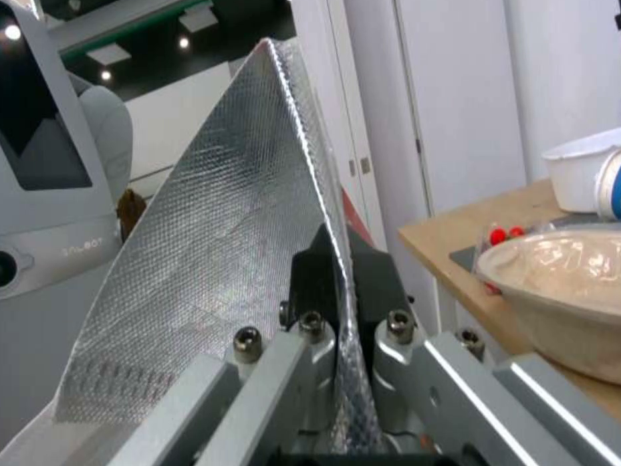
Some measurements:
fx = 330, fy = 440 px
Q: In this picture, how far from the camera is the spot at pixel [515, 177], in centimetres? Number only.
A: 130.3
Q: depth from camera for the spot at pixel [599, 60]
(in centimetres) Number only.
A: 91.2
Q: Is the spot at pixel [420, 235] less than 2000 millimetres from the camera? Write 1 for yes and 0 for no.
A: 1
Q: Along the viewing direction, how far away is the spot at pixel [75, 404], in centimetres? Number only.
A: 15.8
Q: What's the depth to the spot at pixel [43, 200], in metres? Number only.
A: 0.267
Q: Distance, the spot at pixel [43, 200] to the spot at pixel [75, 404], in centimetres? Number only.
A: 17.4
